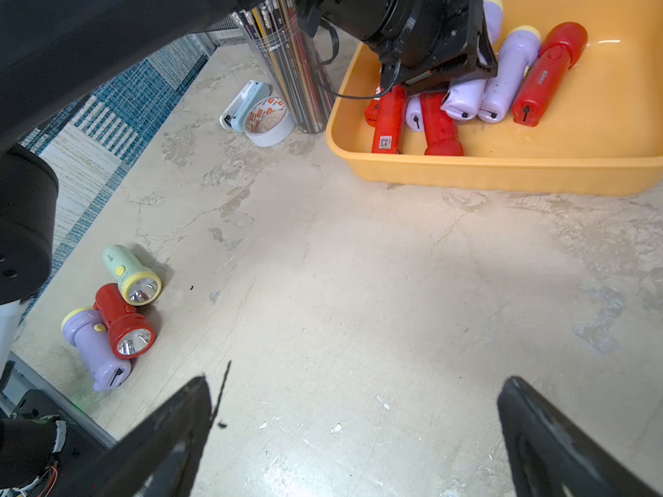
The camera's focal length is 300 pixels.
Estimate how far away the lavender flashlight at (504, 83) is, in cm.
36.3
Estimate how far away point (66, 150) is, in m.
0.59
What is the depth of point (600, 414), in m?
0.23
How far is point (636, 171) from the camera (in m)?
0.25
